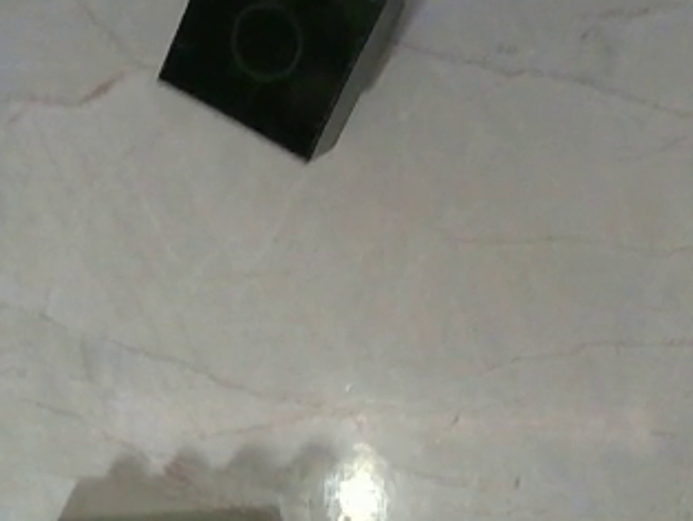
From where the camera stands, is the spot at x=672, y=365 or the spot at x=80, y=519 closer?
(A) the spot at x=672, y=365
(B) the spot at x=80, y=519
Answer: (A)
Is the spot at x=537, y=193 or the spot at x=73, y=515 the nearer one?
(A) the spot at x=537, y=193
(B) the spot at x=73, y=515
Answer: (A)
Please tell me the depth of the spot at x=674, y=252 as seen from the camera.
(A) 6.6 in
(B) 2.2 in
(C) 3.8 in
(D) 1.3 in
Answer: (A)
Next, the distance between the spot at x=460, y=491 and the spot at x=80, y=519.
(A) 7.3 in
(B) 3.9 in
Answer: (B)
